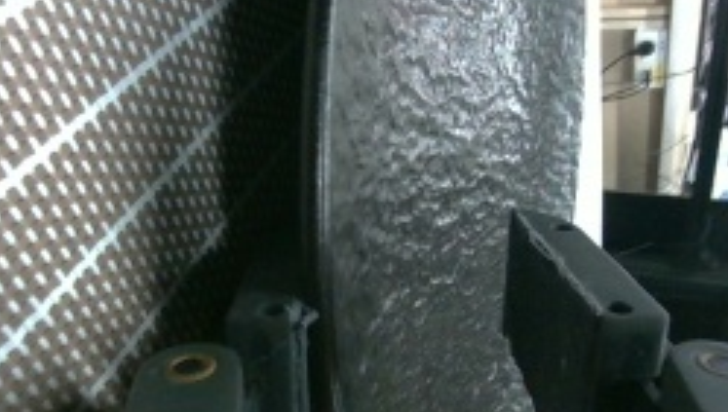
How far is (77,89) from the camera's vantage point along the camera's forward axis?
0.215 feet

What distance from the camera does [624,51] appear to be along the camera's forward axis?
157.9 centimetres

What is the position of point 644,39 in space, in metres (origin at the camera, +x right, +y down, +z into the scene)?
(0.673, -0.399, 1.522)

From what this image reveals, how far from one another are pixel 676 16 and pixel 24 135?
163.7 cm

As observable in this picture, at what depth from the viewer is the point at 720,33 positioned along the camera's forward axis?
1202 millimetres

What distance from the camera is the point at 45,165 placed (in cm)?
6.3

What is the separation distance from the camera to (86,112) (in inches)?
2.63

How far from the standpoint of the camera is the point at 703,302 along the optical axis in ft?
4.851

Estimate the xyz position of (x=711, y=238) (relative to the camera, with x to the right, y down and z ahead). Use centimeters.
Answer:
(83.5, 7.8, 151.3)

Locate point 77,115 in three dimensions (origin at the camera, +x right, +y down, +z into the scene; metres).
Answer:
(-0.030, -0.009, 0.066)

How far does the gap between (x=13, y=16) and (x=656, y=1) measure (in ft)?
5.184

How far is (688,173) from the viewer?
168.0cm

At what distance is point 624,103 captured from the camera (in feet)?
5.766

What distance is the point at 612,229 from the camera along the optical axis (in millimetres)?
1597
